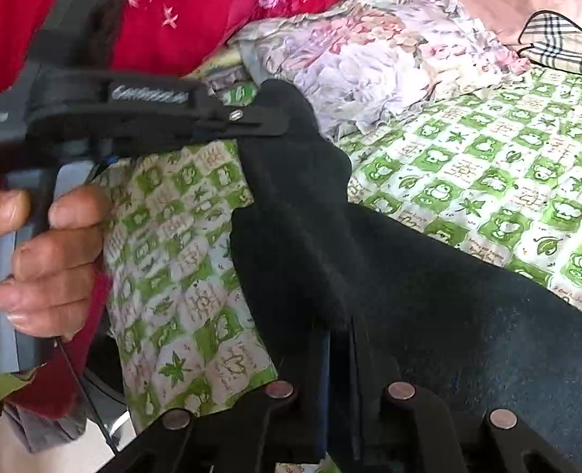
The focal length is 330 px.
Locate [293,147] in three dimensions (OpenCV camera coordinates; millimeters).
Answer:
(1, -57, 210)

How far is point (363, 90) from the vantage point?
0.43 meters

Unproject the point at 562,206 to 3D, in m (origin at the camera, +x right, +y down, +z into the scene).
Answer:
(0.240, -0.028, 0.223)

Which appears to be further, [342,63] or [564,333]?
[342,63]

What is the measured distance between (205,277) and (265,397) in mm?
249

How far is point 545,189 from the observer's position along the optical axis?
24.4 cm

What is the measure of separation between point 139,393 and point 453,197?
0.34 meters

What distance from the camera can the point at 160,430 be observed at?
0.214ft

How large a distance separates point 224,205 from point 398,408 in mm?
356

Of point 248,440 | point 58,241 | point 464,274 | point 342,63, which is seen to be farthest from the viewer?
point 342,63

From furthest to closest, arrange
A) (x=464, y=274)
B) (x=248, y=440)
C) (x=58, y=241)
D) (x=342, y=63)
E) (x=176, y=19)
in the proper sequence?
(x=342, y=63)
(x=176, y=19)
(x=464, y=274)
(x=58, y=241)
(x=248, y=440)

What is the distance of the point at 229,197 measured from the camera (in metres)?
0.41

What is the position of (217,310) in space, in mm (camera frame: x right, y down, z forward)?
(-64, 63, 277)

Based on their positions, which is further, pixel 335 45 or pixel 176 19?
pixel 335 45

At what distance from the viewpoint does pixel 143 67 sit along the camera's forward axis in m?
0.32

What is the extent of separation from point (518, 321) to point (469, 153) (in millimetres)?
236

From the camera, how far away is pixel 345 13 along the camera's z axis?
45.4 centimetres

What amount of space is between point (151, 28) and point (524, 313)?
0.44 meters

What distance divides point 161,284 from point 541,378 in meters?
0.34

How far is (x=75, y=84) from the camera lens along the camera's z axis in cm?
9.7

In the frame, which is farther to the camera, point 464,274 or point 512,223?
point 512,223

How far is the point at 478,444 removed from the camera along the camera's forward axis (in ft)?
0.18

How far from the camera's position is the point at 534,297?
15.6 cm
